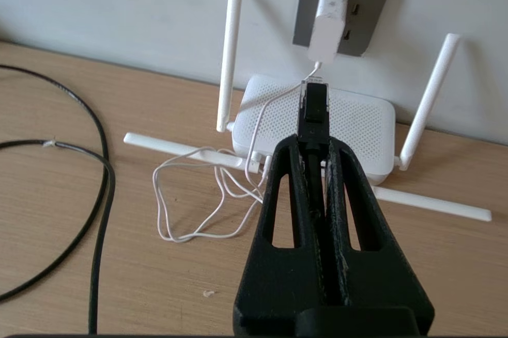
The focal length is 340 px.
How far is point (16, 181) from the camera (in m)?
0.373
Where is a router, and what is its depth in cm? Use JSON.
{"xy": [361, 122], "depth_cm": 41.7}
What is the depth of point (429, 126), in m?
0.475
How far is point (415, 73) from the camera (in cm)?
39.5
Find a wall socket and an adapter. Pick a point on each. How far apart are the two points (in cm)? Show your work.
Wall socket: pixel (361, 18), depth ≈ 34.0 cm
Adapter: pixel (329, 23), depth ≈ 30.9 cm
Gap in the image plane ≈ 4.1 cm
Depth gap = 34.0 − 30.9 = 3.1 cm
Straight-line distance = √(gap in the image plane² + depth gap²) = √(4.1² + 3.1²) = 5.1 cm
